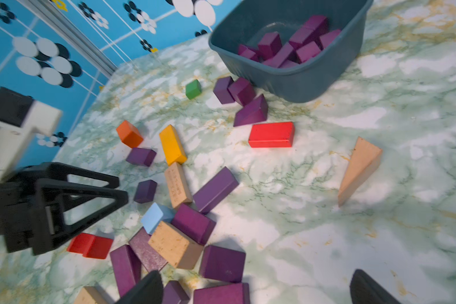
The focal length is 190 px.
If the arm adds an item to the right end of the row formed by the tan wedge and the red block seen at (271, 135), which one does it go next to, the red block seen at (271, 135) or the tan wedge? The tan wedge.
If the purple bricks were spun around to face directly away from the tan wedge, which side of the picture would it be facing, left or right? Left.
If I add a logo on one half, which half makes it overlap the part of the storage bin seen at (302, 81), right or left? Right.
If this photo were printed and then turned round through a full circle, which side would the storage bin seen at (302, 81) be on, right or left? Right.
